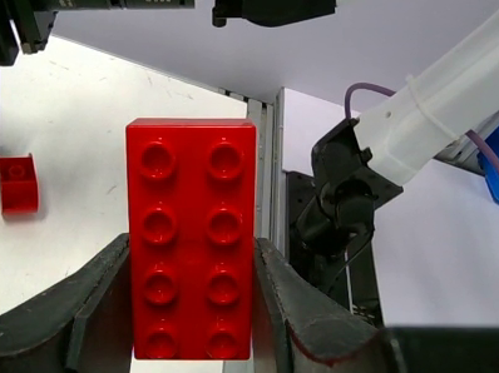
With left and right reversed by mistake, which of the glossy red studded brick seen at (16, 169) or the red lego seen at (189, 168) would be picked as 'the one on the left'? -> the red lego
Sweeping across the image from its left edge, which of the glossy red studded brick seen at (16, 169) or the red lego seen at (189, 168) would the gripper draw level with first? -> the glossy red studded brick
If the glossy red studded brick seen at (16, 169) were picked up and set down right beside the red lego seen at (189, 168), would it have moved mostly away from the camera or toward the camera? -> toward the camera
